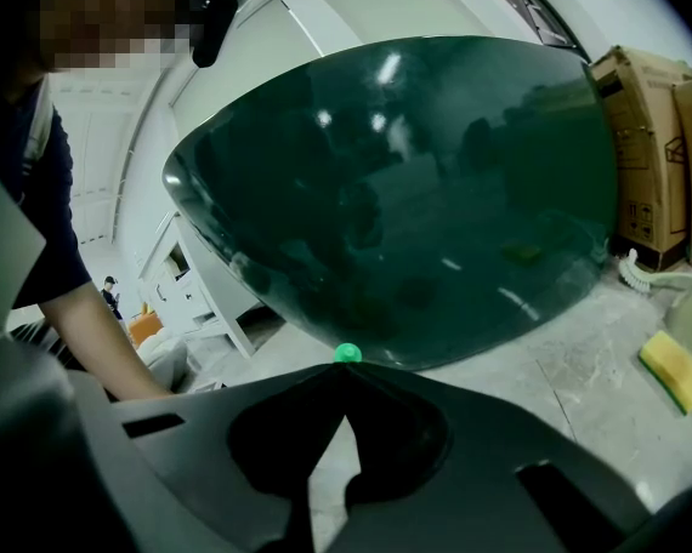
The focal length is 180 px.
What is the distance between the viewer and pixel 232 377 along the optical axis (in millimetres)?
667

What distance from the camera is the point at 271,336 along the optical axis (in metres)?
0.904

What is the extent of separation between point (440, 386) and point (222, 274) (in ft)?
3.093

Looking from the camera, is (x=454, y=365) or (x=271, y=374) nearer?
(x=454, y=365)

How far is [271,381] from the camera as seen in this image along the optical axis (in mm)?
83

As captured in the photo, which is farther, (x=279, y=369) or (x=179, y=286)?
(x=179, y=286)

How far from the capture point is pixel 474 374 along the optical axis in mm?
298

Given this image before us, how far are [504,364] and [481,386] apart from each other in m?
0.067

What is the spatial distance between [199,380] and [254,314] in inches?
25.16

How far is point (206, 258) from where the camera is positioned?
715 millimetres

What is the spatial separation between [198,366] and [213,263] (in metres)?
0.653

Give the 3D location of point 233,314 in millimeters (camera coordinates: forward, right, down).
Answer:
(769, -515, 179)

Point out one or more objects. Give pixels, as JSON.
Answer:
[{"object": "dark bathtub", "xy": [423, 195]}]

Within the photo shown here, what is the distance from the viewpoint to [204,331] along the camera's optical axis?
82.1 cm

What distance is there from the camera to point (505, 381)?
0.244 metres

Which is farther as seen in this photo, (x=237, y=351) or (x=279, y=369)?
(x=237, y=351)

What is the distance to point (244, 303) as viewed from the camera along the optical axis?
33.55 inches

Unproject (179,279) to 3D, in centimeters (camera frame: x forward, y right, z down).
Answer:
(79.5, -89.2, 2.4)
